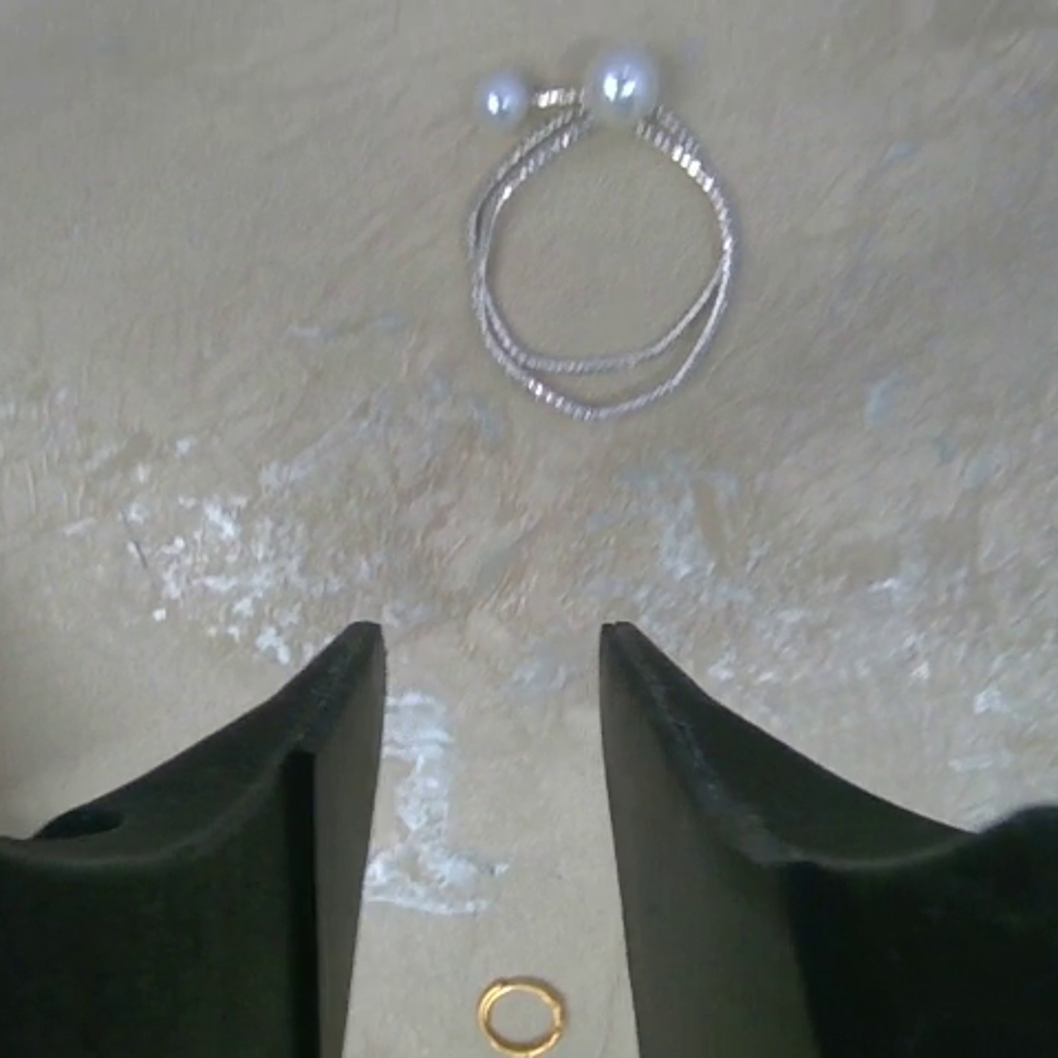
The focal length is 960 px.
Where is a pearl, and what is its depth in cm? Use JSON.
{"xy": [622, 78], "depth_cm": 19.7}
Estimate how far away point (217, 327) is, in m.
0.213
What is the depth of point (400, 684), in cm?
22.6
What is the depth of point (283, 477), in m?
0.218
